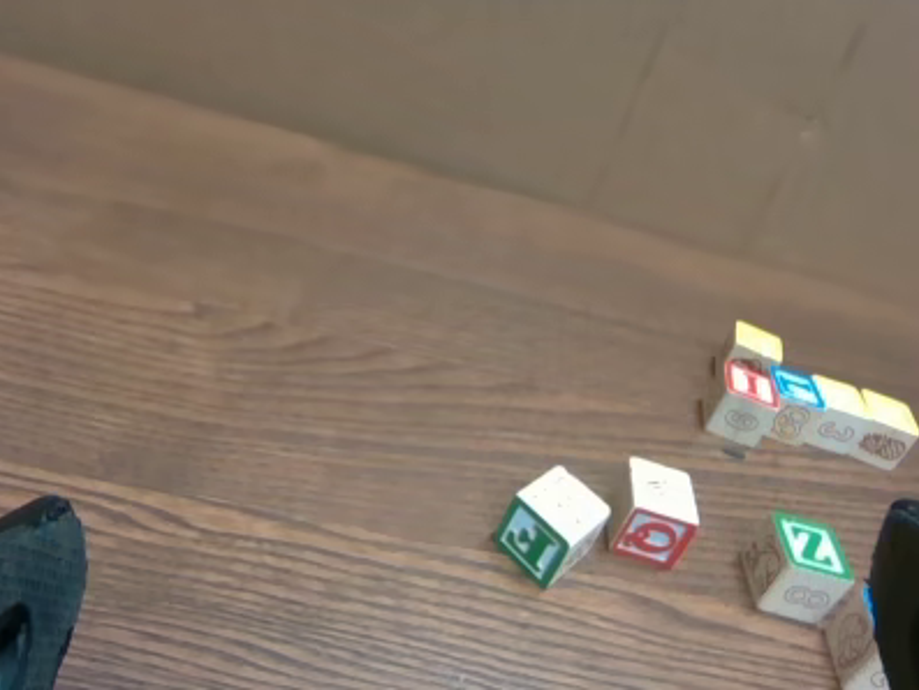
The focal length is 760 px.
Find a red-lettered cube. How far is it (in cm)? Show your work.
Position in the image: (653, 536)
Endpoints: (643, 559), (671, 468)
Apparent size = sqrt((671 - 643)^2 + (559 - 468)^2) = 95 px
True size ≈ 4.1 cm
Distance = focal length * true size / apparent size = 760 * 4.1 / 95 = 32.8 cm
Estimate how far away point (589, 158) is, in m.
0.618
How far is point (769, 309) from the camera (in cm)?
58.4
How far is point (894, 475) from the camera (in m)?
0.439
